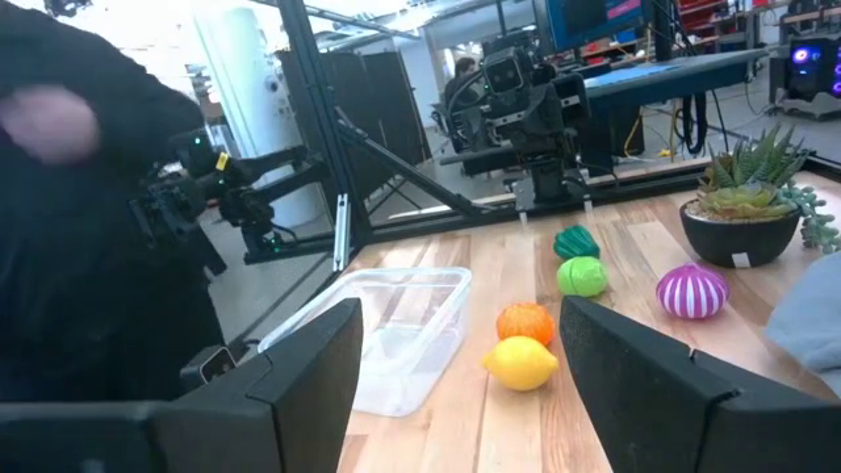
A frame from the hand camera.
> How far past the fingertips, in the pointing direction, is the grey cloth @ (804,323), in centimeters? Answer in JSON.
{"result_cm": 16.6}
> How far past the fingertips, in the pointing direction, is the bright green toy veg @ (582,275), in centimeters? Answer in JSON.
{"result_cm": 31.2}
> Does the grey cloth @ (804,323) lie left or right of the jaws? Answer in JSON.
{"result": "right"}
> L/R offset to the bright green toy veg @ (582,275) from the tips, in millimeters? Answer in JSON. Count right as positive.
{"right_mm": 158}
